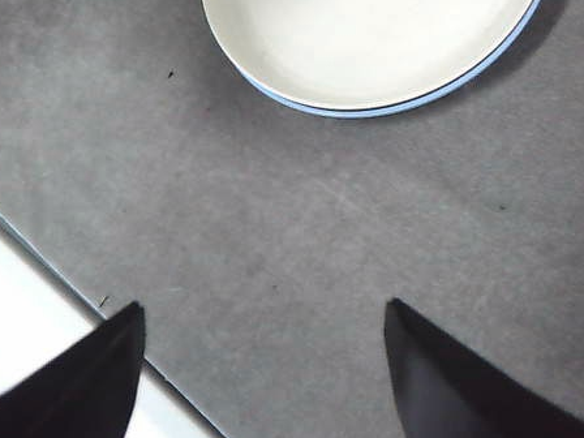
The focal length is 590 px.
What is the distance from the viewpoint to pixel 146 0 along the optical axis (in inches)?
16.46

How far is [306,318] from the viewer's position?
331mm

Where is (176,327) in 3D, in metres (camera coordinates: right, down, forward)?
(-0.069, 0.065, 0.353)

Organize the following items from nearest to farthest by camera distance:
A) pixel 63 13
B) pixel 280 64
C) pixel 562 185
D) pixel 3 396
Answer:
pixel 3 396, pixel 562 185, pixel 280 64, pixel 63 13

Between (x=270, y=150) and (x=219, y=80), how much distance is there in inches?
2.57

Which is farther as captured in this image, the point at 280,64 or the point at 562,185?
the point at 280,64

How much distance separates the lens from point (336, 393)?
31.8 cm

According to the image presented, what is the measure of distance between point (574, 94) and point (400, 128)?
0.295 ft

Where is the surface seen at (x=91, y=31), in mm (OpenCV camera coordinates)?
(-150, -140, 426)

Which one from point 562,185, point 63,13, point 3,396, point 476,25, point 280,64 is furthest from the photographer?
point 63,13

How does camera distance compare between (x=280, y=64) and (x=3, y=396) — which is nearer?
(x=3, y=396)

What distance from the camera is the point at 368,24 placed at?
1.160ft

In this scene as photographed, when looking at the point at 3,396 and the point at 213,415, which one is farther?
the point at 213,415

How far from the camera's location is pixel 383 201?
0.333 m

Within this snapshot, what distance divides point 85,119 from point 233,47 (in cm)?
12.7

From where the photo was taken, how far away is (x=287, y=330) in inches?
13.10

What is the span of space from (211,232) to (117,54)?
159 millimetres

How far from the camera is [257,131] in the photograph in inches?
14.50

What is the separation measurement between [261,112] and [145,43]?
0.110 m

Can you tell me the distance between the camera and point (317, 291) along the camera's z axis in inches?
13.10

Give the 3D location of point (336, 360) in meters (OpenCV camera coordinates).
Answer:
(0.024, 0.075, 0.321)

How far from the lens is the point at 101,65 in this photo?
0.416 meters

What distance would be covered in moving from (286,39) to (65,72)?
0.175 meters
